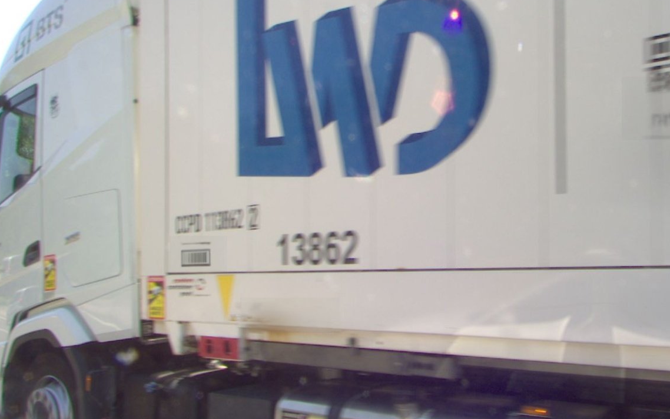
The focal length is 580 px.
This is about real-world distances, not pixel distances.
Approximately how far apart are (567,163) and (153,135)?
262 centimetres

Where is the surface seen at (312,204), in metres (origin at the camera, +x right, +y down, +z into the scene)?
(-0.10, -0.02, 2.87)

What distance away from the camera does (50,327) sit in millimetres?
4509

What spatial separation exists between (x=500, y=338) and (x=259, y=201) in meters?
1.49

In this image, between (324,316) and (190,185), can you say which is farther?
(190,185)

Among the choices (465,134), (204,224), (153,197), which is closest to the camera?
(465,134)

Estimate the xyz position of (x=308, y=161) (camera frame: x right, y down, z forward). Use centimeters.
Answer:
(-12, -22, 292)

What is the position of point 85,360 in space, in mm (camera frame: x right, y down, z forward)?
(-1907, 1134, 4701)

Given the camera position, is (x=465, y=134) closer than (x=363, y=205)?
Yes

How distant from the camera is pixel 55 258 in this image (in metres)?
4.50

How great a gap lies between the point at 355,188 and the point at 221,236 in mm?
947

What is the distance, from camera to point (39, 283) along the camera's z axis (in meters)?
4.64

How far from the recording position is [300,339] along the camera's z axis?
2.86m

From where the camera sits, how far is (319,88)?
9.49 ft

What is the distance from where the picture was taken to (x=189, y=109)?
3667 mm

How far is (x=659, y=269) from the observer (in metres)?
1.85

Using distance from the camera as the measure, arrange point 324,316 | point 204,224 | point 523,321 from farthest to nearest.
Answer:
point 204,224, point 324,316, point 523,321

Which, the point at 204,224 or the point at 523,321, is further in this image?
the point at 204,224

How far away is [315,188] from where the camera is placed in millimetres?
2881

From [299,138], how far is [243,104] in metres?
0.45

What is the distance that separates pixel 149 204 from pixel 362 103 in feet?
5.63

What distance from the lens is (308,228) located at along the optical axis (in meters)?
2.89

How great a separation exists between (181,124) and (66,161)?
1.25 m
